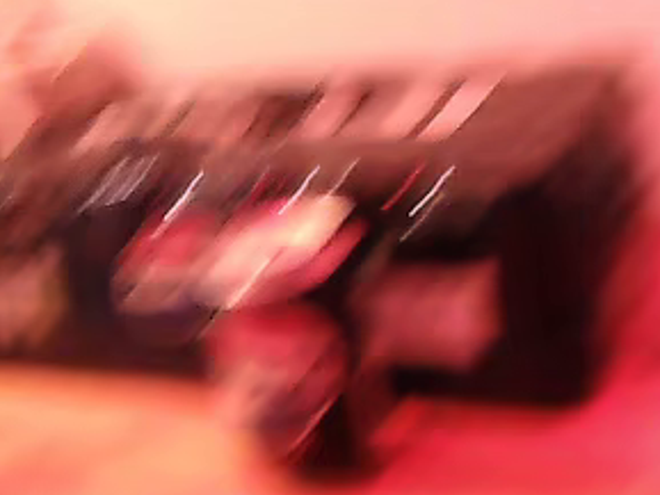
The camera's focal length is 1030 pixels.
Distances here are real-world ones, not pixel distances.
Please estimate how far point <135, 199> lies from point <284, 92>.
Approx. 19 centimeters.
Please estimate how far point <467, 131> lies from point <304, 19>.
Approx. 27 centimeters.
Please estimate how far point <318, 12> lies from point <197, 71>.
Approx. 12 centimeters.
